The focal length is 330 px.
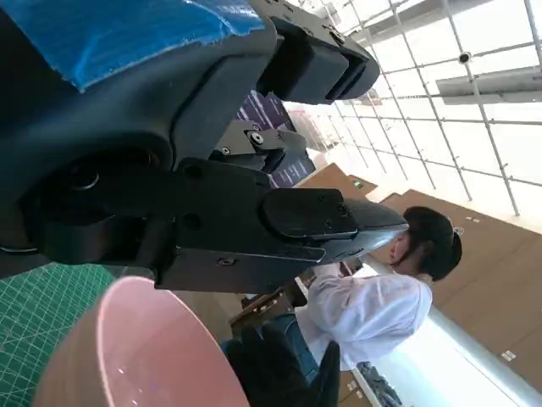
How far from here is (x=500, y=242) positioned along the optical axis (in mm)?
2178

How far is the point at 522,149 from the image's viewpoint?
7.934ft

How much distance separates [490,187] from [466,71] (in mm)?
979

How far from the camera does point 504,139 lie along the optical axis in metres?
2.515

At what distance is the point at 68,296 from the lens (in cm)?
33.2

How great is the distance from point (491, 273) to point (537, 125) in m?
1.101

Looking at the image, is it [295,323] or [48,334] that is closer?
[48,334]

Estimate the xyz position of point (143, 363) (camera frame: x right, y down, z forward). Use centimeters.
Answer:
(-11.9, 14.9, 31.1)

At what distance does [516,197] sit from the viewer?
2.611 metres

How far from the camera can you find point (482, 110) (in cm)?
256.7

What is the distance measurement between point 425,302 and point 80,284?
85.7 centimetres

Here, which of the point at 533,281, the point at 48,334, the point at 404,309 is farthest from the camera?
the point at 533,281

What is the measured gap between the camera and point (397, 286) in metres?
0.928

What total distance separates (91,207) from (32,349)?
274 mm

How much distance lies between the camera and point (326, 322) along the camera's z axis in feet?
3.033

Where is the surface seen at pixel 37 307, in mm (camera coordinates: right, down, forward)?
(-202, 89, 286)

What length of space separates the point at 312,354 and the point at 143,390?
716mm

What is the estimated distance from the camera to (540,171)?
7.747ft

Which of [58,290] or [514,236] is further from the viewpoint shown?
[514,236]

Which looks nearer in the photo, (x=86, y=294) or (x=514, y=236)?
(x=86, y=294)

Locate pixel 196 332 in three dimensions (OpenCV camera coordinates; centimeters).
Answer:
(-7.2, 12.5, 32.7)

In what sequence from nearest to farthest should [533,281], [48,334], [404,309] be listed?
1. [48,334]
2. [404,309]
3. [533,281]

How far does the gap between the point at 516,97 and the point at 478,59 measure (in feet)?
1.276
